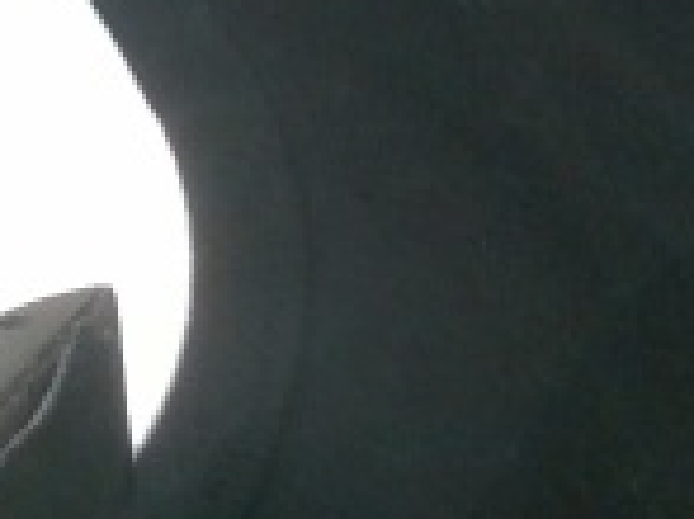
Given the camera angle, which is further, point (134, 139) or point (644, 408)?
point (134, 139)

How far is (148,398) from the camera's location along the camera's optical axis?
0.447 ft

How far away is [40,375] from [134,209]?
7.4 centimetres

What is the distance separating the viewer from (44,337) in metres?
0.086

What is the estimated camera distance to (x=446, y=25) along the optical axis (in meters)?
0.174

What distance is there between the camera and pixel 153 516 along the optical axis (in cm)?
12.7

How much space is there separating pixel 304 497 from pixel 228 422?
14 millimetres

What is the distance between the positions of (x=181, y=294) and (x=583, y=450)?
0.059 m

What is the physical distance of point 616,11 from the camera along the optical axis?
175 millimetres

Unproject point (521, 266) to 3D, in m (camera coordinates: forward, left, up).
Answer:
(0.147, -0.026, -0.001)

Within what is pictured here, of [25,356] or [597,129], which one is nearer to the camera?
[25,356]

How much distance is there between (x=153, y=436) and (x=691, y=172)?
0.089m

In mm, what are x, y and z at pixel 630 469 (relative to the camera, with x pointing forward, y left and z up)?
(130, -37, -27)

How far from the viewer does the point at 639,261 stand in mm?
147

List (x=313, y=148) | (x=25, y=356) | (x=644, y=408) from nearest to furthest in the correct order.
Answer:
(x=25, y=356), (x=644, y=408), (x=313, y=148)

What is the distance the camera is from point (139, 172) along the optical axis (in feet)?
0.515

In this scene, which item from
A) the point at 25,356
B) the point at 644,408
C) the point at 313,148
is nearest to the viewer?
the point at 25,356

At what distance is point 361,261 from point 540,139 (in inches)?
1.43

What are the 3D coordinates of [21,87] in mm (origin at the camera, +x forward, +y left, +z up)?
(166, 51, 27)

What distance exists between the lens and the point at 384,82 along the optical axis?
16.7cm

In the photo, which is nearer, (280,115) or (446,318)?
(446,318)

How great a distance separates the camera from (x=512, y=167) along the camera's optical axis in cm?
15.7
